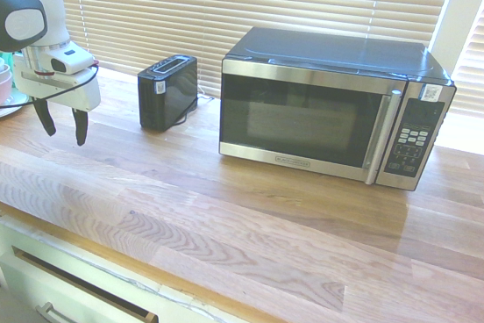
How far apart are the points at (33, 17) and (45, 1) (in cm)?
4.9
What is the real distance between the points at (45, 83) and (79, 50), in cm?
10.0
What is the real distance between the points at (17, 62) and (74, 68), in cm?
16.1
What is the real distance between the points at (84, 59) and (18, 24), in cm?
12.8
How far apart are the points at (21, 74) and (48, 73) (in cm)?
9.3
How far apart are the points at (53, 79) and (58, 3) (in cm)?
14.2
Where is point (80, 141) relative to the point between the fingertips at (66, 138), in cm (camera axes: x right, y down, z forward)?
4.1, 0.7, -2.9
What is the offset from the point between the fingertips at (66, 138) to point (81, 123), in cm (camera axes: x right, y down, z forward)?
5.1, -3.1, -5.2
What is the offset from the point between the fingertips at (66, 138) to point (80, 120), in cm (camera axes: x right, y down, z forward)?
5.1, -3.6, -5.8
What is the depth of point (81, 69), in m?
0.630
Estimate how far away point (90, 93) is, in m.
0.649
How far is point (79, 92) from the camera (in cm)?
64.4
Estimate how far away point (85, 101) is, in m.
0.647
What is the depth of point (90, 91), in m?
0.649
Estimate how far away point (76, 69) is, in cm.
62.0
